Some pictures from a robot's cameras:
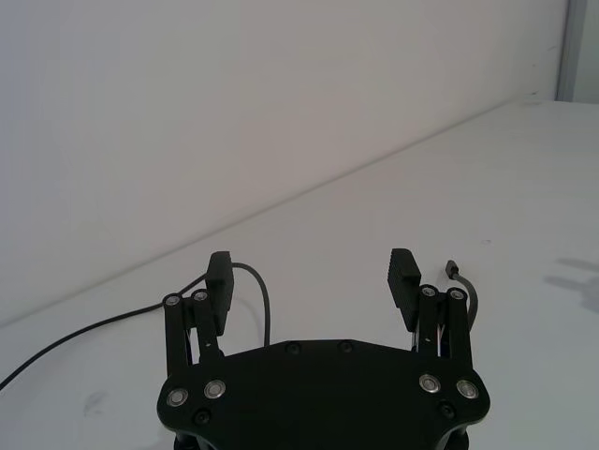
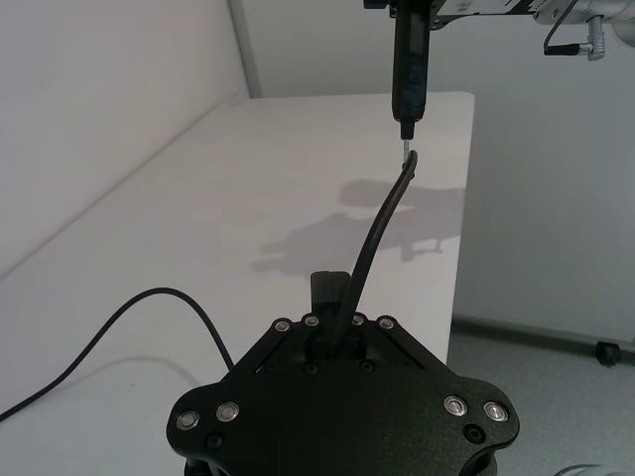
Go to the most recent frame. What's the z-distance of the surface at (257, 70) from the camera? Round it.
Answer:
87 centimeters
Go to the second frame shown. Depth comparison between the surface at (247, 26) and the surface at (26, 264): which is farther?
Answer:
The surface at (247, 26)
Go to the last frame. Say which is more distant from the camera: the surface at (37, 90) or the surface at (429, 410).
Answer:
The surface at (37, 90)
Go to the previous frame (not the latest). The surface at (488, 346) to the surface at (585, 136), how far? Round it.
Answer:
45 centimeters
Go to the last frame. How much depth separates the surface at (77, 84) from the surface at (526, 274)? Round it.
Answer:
47 centimeters
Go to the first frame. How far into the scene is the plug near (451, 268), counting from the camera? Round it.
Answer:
33 centimeters
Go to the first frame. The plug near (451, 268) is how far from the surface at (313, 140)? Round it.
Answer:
27 centimeters
